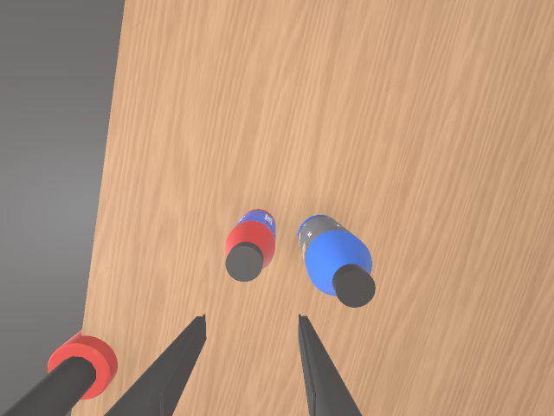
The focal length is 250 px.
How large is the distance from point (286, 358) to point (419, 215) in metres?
0.284

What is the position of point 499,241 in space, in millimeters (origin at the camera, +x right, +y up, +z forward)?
(312, -47, 348)

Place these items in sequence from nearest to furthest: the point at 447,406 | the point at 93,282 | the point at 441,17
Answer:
the point at 441,17 → the point at 93,282 → the point at 447,406

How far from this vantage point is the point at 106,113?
103.2cm

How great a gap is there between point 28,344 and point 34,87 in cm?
115.8

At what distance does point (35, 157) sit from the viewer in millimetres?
1056

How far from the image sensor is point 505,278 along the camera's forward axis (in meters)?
0.355

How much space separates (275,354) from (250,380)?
0.185ft

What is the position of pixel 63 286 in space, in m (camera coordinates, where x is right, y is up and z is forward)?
(-0.971, -0.356, 1.132)

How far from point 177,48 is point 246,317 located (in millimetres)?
374

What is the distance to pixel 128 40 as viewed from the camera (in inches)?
12.40

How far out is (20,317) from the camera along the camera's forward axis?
115.3cm

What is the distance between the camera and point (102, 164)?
1.059 m

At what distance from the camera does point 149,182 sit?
0.338 meters

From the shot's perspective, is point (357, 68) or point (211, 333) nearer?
point (357, 68)

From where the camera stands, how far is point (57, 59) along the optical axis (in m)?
1.005

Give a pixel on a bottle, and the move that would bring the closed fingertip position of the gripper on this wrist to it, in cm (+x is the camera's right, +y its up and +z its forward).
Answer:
(248, 253), offset (-1.3, 1.4, 9.4)

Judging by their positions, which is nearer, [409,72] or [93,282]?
[409,72]
